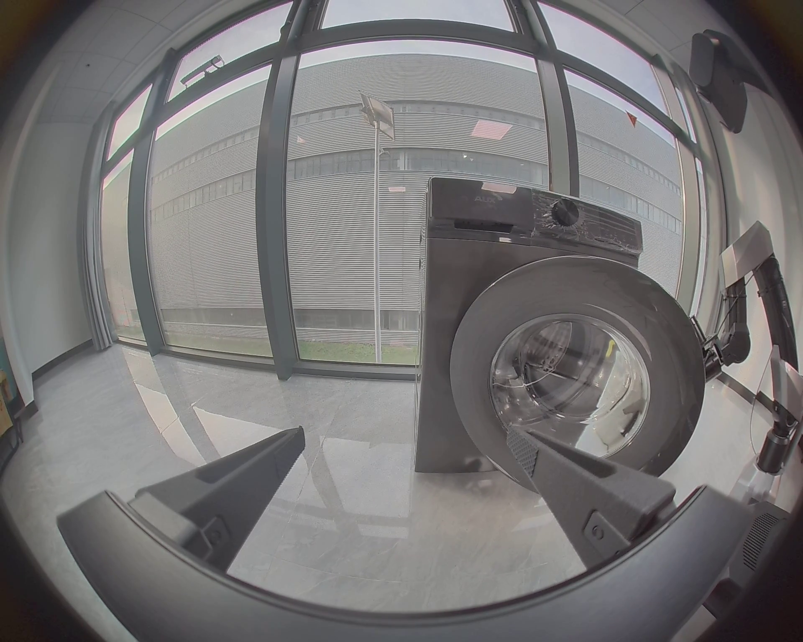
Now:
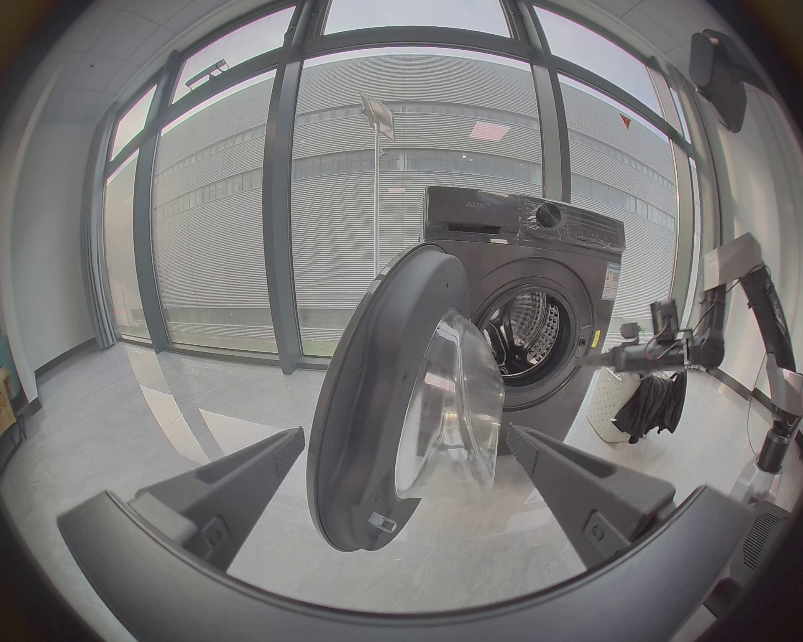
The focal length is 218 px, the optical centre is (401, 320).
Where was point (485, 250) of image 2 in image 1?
[494, 251]
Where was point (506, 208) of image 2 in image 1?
[518, 204]
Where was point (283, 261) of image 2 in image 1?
[279, 263]
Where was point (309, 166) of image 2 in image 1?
[308, 166]
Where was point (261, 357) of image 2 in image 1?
[257, 362]
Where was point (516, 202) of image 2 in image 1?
[530, 197]
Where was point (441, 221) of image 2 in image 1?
[447, 217]
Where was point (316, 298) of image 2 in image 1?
[316, 298]
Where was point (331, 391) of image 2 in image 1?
moved
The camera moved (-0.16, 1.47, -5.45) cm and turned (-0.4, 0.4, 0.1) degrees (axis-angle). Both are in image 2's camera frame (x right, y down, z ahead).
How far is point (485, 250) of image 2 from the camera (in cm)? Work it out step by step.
Same point in image 1: (494, 251)
Lens distortion: too large to triangulate
Depth by eye ≈ 45.7 cm
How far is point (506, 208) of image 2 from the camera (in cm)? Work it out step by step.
Same point in image 1: (518, 204)
Lens distortion: too large to triangulate
Depth by eye ≈ 42.2 cm
